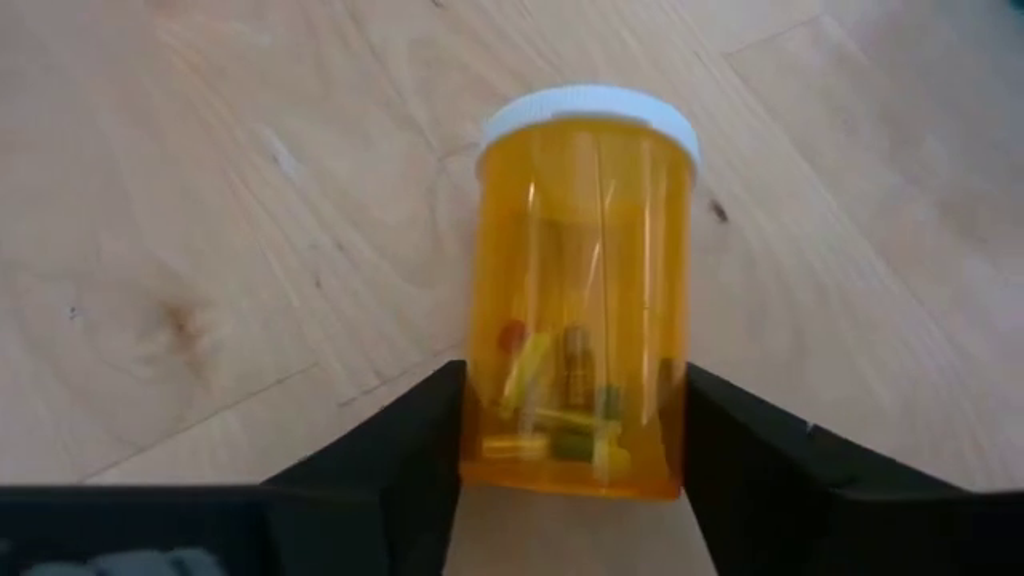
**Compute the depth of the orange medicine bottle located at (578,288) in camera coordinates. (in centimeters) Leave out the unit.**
8.5

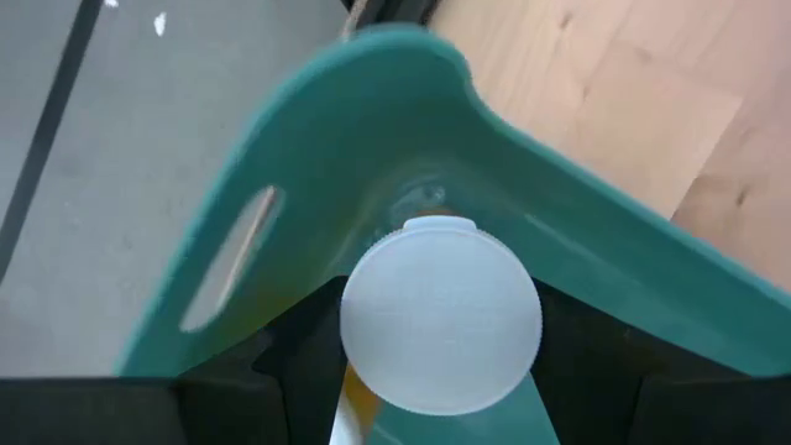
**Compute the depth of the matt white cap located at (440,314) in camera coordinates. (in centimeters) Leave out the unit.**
8.5

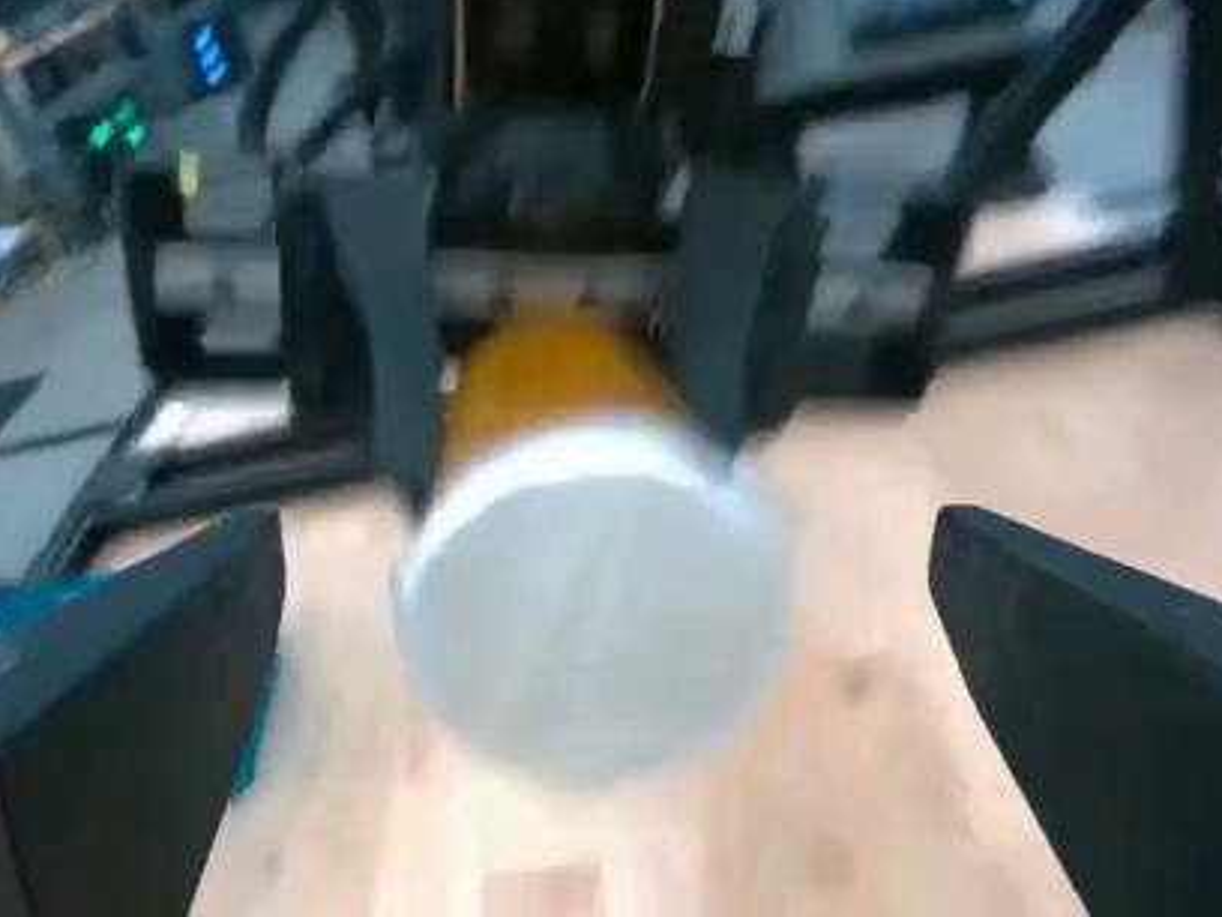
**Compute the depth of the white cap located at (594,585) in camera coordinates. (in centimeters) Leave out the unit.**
10.8

